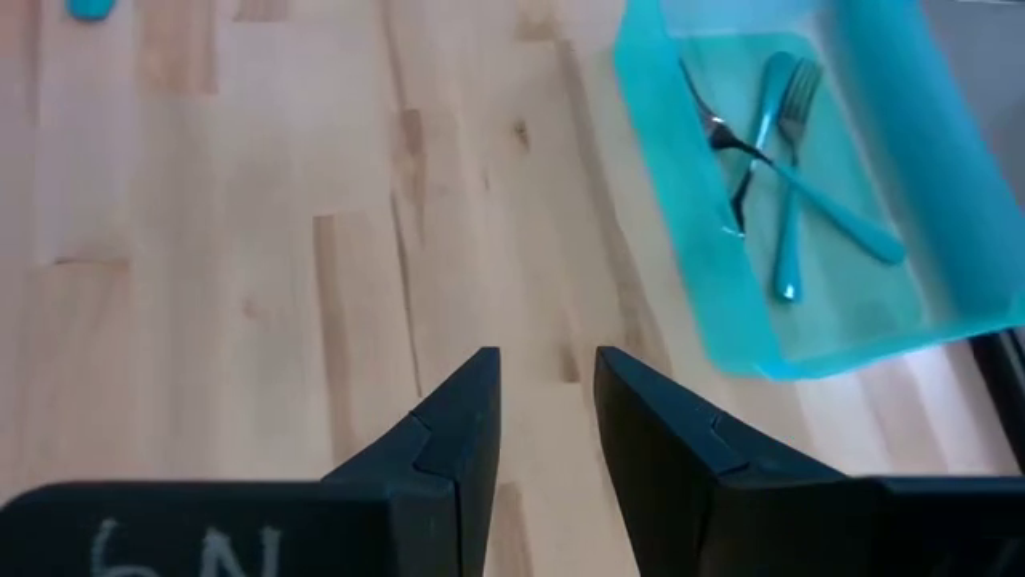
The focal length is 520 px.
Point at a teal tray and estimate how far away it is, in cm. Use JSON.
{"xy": [894, 154], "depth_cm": 35.7}
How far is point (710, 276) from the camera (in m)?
0.284
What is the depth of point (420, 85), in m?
0.318
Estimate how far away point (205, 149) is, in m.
0.282
